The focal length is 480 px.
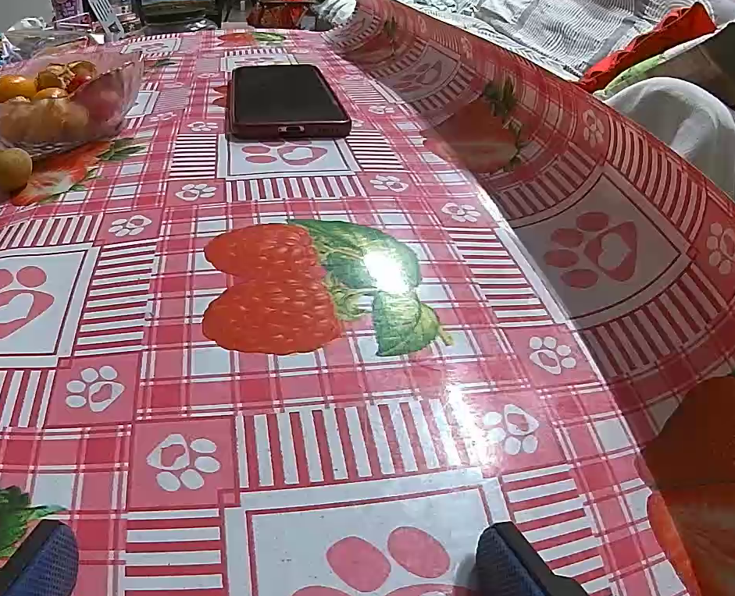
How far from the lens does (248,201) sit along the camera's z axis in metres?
0.218

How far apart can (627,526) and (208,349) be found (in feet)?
0.466

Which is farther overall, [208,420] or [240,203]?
[240,203]

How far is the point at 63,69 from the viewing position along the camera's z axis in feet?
0.886

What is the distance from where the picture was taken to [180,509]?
105mm

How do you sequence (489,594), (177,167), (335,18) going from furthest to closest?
(335,18), (177,167), (489,594)

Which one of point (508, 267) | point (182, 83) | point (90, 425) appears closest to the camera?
point (90, 425)

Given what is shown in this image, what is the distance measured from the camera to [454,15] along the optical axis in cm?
180.8

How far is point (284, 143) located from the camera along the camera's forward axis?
0.277 meters

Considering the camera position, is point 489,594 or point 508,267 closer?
point 489,594

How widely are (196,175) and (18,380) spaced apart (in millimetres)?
146

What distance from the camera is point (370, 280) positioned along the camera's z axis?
0.183 meters

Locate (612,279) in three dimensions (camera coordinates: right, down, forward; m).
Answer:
(0.104, -0.012, 0.187)

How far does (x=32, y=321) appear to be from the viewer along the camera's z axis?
0.144 m

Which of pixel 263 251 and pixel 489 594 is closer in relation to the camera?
pixel 489 594

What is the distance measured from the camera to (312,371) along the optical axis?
0.146 metres

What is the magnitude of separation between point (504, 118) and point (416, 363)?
0.200m

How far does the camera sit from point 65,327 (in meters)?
0.145

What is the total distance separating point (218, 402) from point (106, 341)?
1.89 inches

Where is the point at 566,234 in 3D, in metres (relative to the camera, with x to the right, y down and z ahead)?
(0.094, -0.033, 0.213)

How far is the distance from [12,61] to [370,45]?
0.773m

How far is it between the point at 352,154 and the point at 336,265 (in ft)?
0.363

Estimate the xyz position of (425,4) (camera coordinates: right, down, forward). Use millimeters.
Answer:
(354, -1483, 2095)
